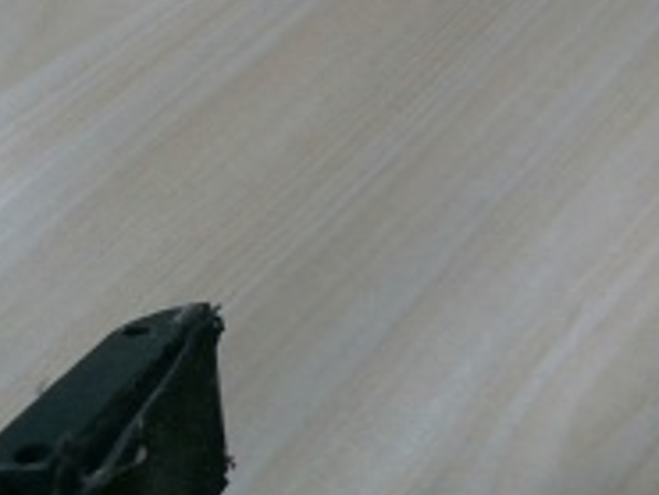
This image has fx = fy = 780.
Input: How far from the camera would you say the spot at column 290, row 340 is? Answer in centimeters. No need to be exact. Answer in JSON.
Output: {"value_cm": 16}
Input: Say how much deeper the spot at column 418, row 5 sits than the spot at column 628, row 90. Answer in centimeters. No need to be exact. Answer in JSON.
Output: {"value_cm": 3}
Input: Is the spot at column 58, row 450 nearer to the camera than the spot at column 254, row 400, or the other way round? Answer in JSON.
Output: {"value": "spot at column 58, row 450"}
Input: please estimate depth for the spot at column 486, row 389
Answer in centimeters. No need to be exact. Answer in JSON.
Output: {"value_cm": 14}
